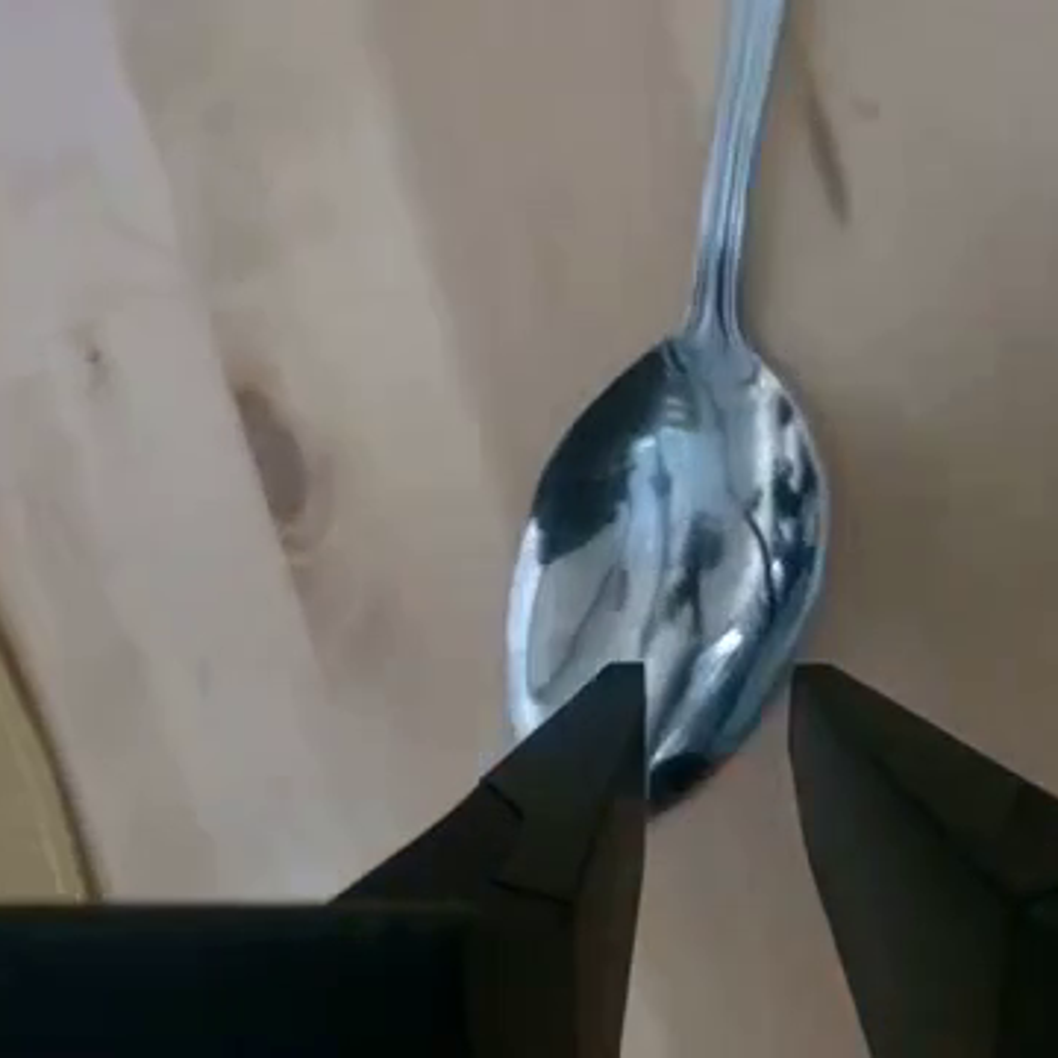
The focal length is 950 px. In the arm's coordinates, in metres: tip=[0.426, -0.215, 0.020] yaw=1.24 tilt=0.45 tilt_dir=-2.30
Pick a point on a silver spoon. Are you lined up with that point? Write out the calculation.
Silver spoon: pixel (680, 592)
Spot straight below the gripper: (741, 679)
Offset right in the picture ≈ -0.009 m
Offset up in the picture ≈ 0.010 m
Picture right, in the arm's axes = (cos(yaw), sin(yaw)) = (cos(1.24), sin(1.24)) = (0.325, 0.946)
Picture up, in the arm's axes = (-sin(yaw), cos(yaw)) = (-0.946, 0.325)
Move = offset right * picture right + offset up * picture up = -0.009 * (0.325, 0.946) + 0.010 * (-0.946, 0.325) = (-0.012, -0.005) m
Goal = tip + move = (0.426, -0.215) + (-0.012, -0.005) = (0.414, -0.220) m
Distance to move = sqrt((-0.012)^2 + (-0.005)^2) = 0.013 m
Lined up (within 0.02 m)? 0.013 < 0.02, so yes
